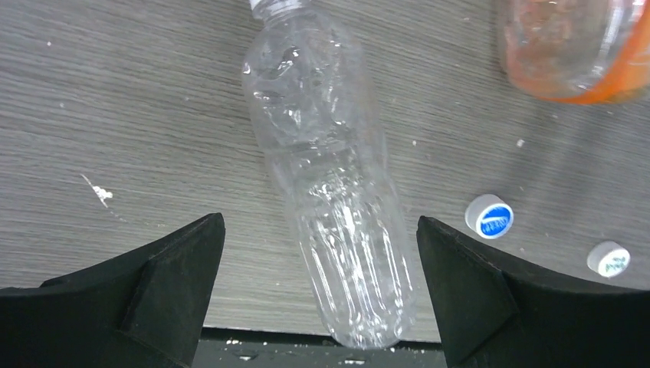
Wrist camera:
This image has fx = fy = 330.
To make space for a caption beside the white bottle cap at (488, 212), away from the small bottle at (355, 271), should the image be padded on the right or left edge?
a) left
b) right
b
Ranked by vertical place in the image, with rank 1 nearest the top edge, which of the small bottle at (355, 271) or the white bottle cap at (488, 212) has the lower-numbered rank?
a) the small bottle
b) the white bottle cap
b
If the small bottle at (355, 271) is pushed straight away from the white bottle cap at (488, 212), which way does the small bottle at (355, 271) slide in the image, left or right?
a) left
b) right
a
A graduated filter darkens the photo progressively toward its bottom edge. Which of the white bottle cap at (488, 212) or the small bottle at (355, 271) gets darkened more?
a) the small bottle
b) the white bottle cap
a
